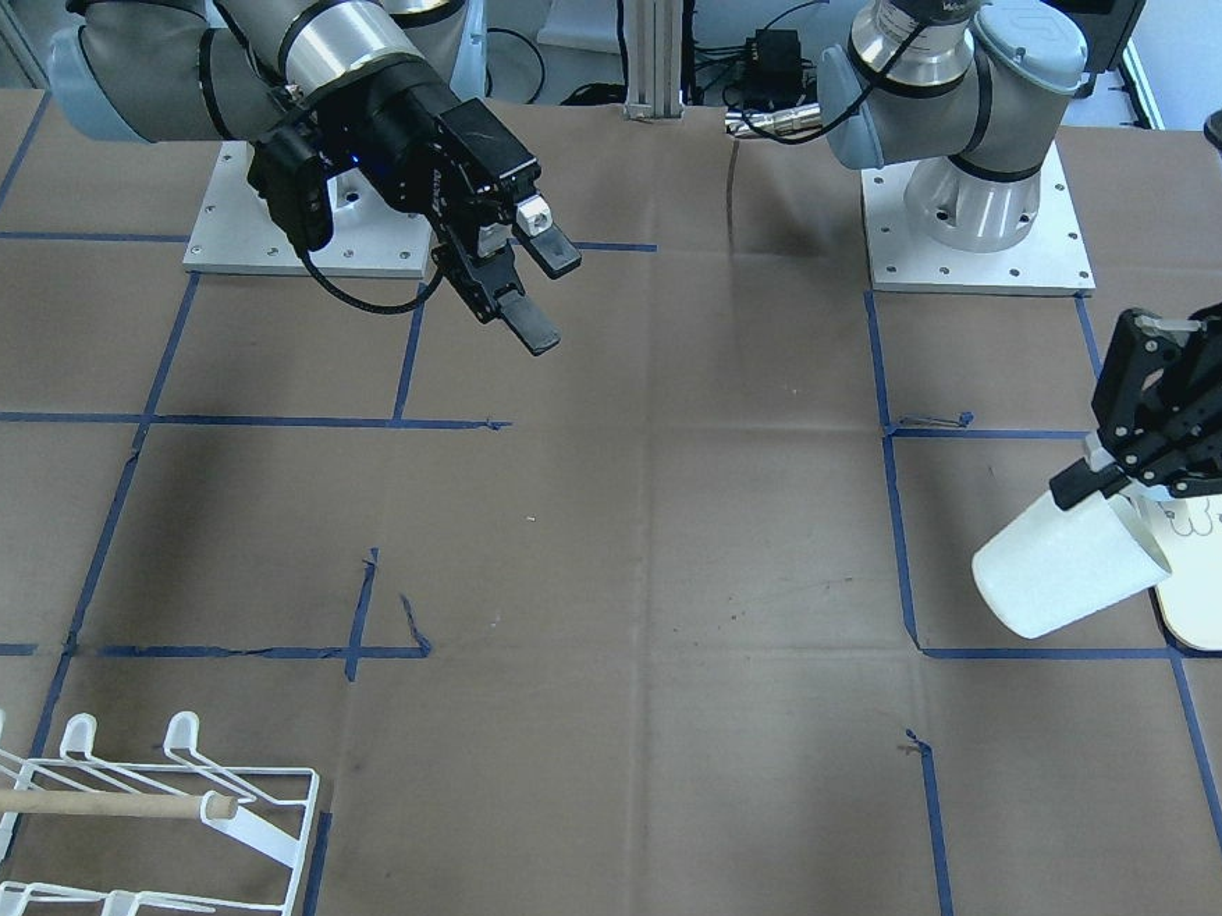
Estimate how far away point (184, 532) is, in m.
0.894
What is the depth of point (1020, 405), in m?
1.003
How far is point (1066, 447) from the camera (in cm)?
98.5
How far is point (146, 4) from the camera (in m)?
0.653
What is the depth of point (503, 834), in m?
0.772
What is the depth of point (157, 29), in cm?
65.9
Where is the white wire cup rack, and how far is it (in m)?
(238, 879), 0.745 m
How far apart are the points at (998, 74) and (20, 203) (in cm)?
106.6
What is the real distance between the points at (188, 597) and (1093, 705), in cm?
80.5
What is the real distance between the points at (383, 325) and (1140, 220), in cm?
87.8
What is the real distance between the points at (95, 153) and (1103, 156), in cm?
120.4
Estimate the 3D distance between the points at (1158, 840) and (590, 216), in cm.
85.5
